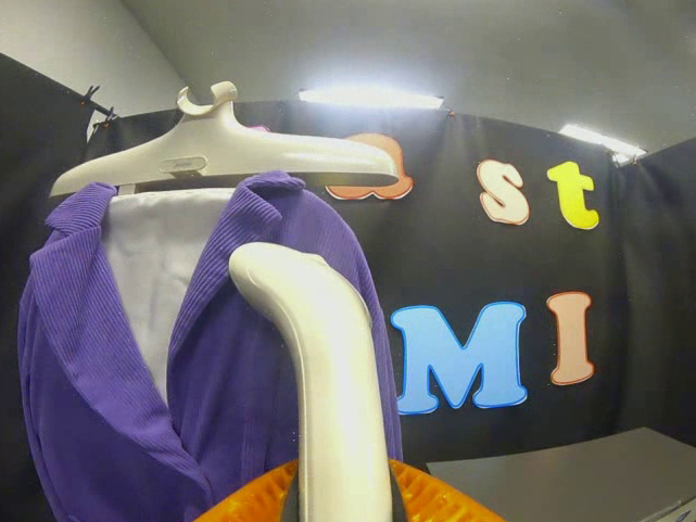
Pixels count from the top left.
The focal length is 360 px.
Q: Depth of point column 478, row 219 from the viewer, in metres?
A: 0.929 metres
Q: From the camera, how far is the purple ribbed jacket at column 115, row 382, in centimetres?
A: 21.1 centimetres
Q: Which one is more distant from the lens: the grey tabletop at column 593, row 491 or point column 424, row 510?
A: the grey tabletop at column 593, row 491
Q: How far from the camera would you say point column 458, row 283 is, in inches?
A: 34.4 inches
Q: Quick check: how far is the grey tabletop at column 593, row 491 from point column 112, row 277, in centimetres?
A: 66.8 centimetres
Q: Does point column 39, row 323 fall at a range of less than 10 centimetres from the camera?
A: nope
